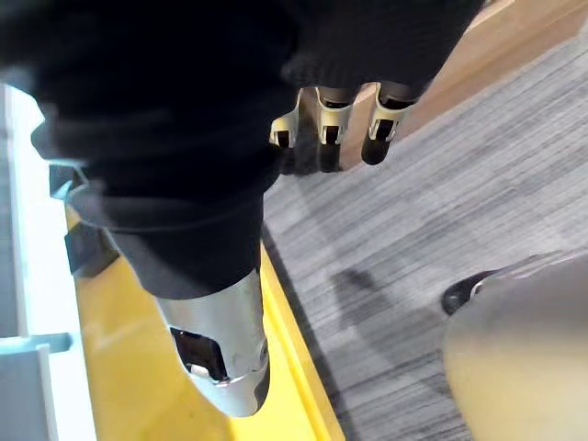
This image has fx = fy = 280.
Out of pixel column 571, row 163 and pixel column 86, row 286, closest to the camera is pixel column 571, row 163.
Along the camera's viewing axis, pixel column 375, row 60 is 7 cm out.
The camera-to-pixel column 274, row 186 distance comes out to 74 cm.
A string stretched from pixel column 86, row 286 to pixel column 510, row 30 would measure 97 cm.
